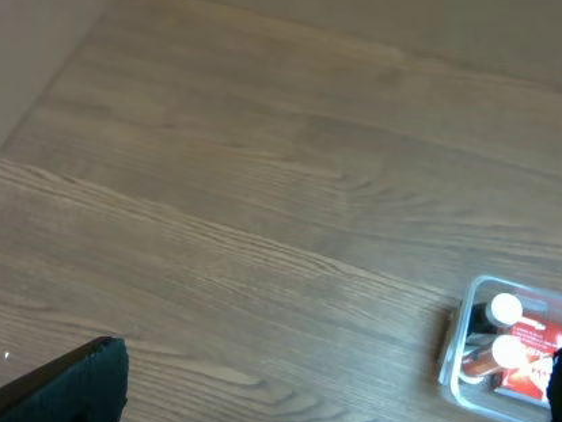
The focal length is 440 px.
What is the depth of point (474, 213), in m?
0.591
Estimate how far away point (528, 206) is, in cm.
59.8
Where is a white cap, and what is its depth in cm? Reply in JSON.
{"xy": [505, 307], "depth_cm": 42.3}
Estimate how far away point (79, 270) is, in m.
0.543
